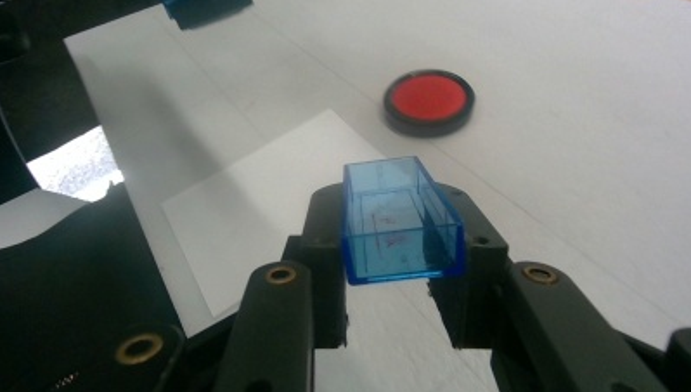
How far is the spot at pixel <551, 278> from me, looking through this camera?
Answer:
~7 cm
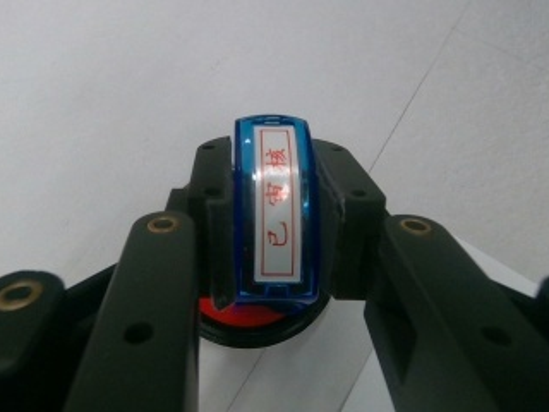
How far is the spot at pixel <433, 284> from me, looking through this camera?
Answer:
~6 cm
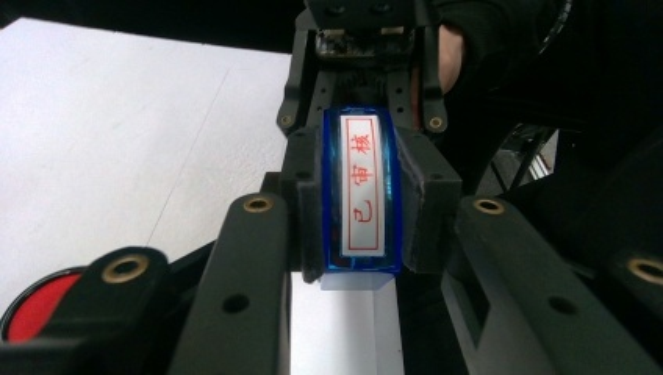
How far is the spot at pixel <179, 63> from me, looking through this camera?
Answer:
~45 cm
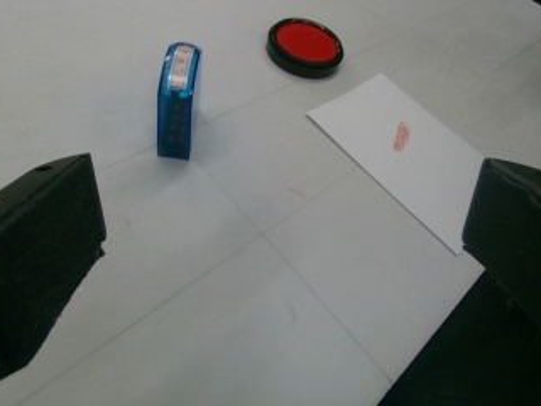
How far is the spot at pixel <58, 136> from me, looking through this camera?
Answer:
~23 cm
